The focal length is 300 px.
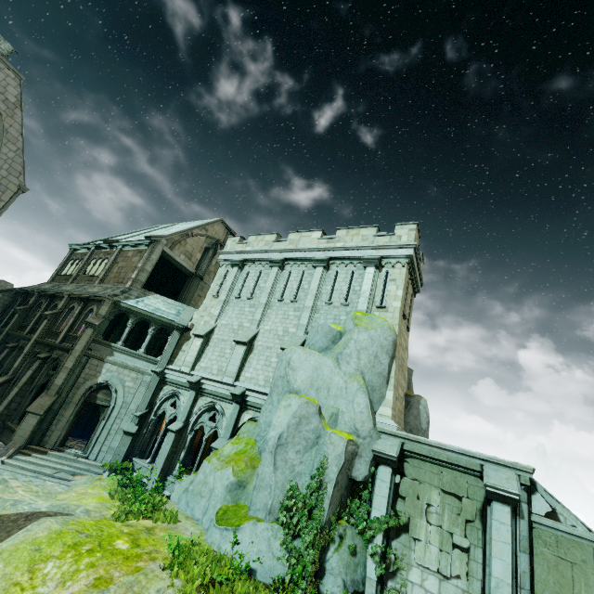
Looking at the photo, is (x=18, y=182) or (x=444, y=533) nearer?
(x=444, y=533)

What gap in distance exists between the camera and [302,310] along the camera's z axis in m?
17.0

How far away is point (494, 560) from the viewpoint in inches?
338

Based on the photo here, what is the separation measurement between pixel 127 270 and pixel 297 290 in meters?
13.6

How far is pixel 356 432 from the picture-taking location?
437 inches

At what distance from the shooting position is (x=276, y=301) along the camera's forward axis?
1825 centimetres

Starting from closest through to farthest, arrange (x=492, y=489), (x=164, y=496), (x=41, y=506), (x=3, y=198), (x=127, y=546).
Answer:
1. (x=127, y=546)
2. (x=492, y=489)
3. (x=41, y=506)
4. (x=164, y=496)
5. (x=3, y=198)

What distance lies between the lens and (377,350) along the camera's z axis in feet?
42.8

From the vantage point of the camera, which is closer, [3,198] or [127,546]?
[127,546]

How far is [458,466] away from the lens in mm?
10156

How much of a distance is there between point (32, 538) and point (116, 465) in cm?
696

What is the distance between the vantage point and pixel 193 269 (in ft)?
82.8

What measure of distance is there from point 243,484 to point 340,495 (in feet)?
12.4

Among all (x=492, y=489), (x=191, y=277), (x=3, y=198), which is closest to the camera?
(x=492, y=489)

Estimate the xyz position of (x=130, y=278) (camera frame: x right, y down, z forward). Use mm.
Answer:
(-11937, -1297, 21281)

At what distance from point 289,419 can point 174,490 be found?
327 inches

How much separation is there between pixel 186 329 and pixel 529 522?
61.5 feet

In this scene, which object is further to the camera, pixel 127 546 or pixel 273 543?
pixel 273 543

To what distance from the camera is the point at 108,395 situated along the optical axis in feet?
57.4

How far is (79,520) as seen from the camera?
9461 mm

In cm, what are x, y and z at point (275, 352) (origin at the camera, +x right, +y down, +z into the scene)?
(-119, 300, 1614)

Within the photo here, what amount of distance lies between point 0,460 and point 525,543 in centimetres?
2110

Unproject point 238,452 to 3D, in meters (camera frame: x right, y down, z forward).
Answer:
(-2.49, 6.57, 12.55)
